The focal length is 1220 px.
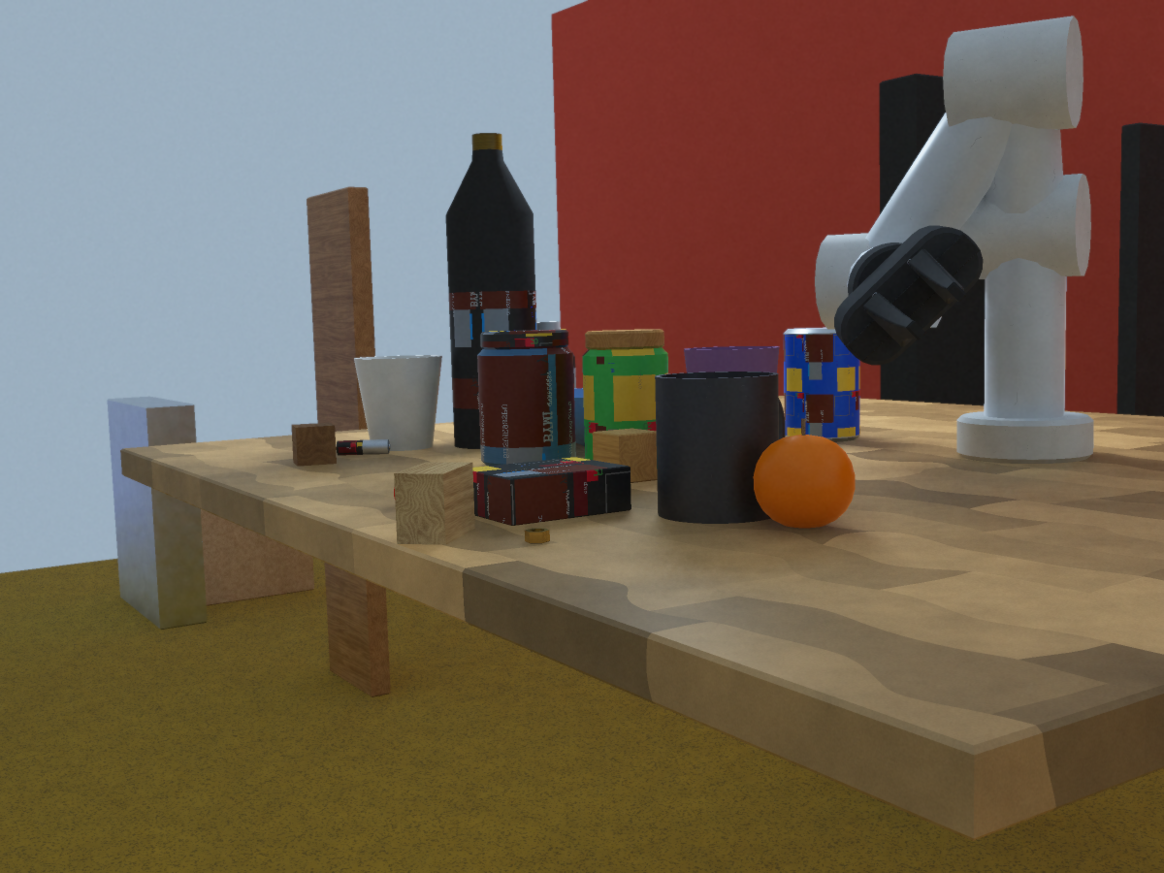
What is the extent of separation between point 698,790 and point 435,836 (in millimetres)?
554

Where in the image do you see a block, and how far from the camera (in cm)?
[629, 451], 94.3 cm

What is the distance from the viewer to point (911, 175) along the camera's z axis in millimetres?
1004

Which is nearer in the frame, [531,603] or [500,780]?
[531,603]

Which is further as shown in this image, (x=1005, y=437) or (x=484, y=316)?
(x=484, y=316)

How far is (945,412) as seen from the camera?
1.472 m

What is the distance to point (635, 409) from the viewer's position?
0.994 metres

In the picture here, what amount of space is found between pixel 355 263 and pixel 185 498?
2.040 metres

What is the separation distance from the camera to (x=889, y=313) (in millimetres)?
844

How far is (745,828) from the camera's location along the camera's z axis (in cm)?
232.3

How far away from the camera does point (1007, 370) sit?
1014mm

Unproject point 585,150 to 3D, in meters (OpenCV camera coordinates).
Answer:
(0.017, -1.428, 6.121)

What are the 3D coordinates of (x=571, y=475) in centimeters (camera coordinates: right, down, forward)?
(-0.7, 2.5, 79.1)

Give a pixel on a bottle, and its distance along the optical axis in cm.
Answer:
[486,273], 119.4 cm

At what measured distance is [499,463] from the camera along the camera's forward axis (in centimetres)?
104.3

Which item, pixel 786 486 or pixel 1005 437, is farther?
pixel 1005 437

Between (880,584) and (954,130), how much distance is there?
52.1 centimetres

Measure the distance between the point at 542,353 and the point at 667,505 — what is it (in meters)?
0.291

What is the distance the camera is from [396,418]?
1.211 meters
